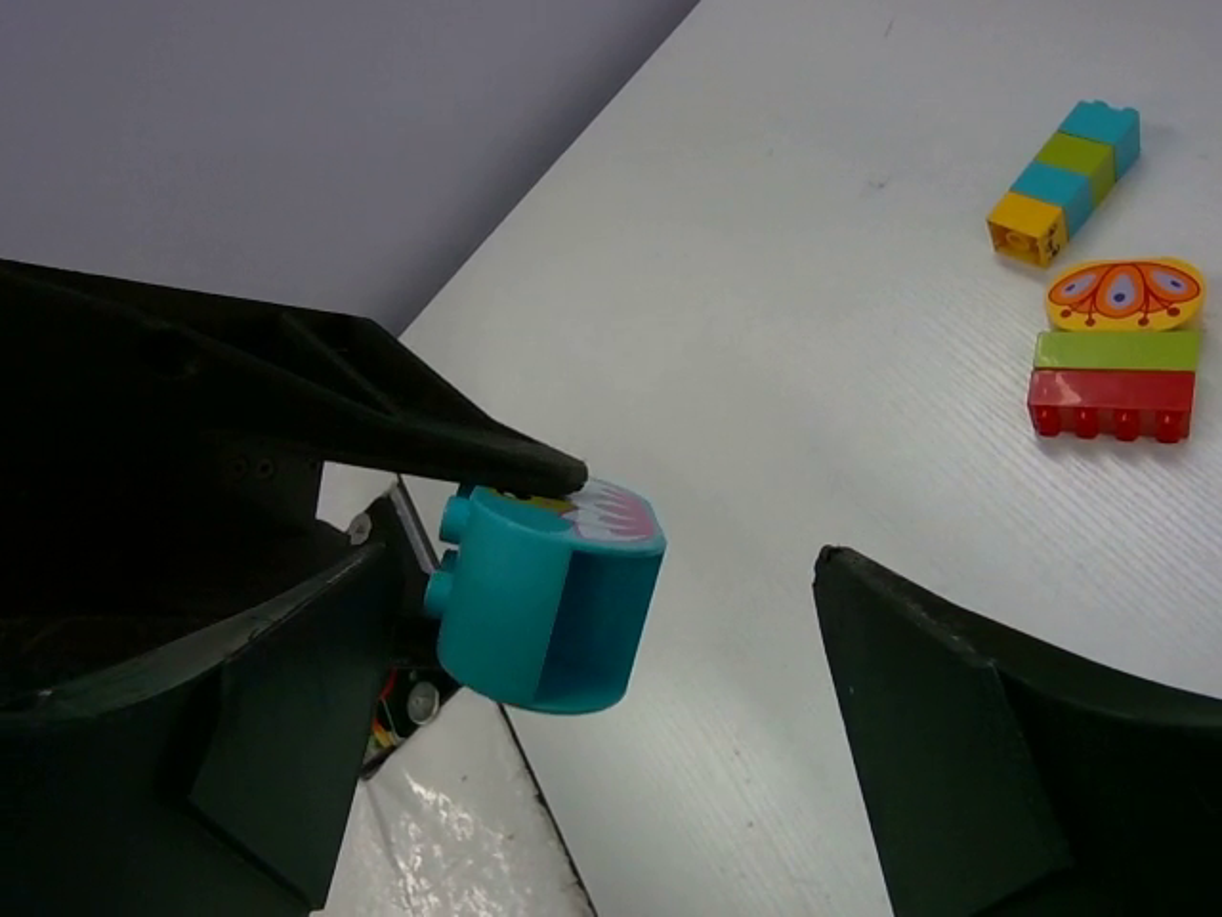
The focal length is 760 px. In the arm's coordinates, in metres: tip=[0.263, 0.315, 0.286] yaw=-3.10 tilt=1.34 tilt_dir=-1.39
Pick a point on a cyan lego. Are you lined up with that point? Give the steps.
Cyan lego: at (556, 602)
Going straight down, the gripper lands at: (604, 560)
Error right in the image ≈ 0.001 m
Error up in the image ≈ -0.012 m
Image right, in the arm's axes = (cos(yaw), sin(yaw)) = (cos(-3.10), sin(-3.10)) = (-0.999, -0.042)
Image up, in the arm's axes = (-sin(yaw), cos(yaw)) = (0.042, -0.999)
Move = error right × image right + error up × image up = 0.001 × (-0.999, -0.042) + (-0.012) × (0.042, -0.999) = (-0.002, 0.012) m
Goal = tip + move = (0.263, 0.315) + (-0.002, 0.012) = (0.261, 0.327) m
Distance to move = √((-0.002)² + 0.012²) = 0.012 m
Lined up (within 0.02 m)? 0.012 < 0.02, so yes
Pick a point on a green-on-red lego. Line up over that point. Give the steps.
Green-on-red lego: at (1112, 383)
Going straight down, the gripper lands at: (604, 560)
Error right in the image ≈ 0.112 m
Error up in the image ≈ 0.129 m
Image right, in the arm's axes = (cos(yaw), sin(yaw)) = (cos(-3.10), sin(-3.10)) = (-0.999, -0.042)
Image up, in the arm's axes = (-sin(yaw), cos(yaw)) = (0.042, -0.999)
Move = error right × image right + error up × image up = 0.112 × (-0.999, -0.042) + 0.129 × (0.042, -0.999) = (-0.106, -0.134) m
Goal = tip + move = (0.263, 0.315) + (-0.106, -0.134) = (0.157, 0.181) m
Distance to move = √((-0.106)² + (-0.134)²) = 0.171 m
Already lined up (within 0.02 m)? 0.171 ≥ 0.02, so no
